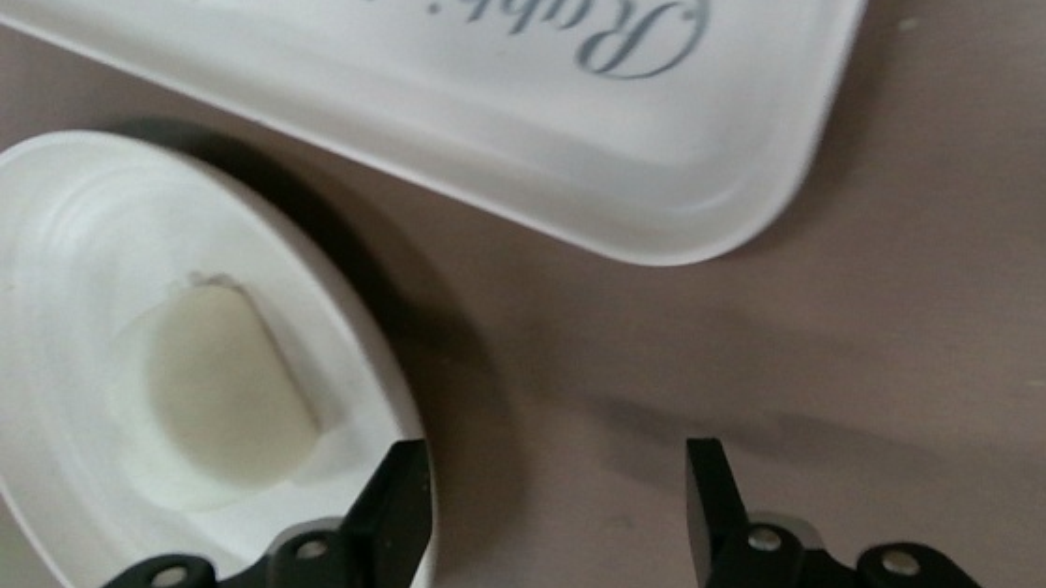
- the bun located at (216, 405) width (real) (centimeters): 5.6
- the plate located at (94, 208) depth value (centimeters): 22.8
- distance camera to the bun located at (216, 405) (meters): 0.213
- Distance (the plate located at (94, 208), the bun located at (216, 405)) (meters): 0.076
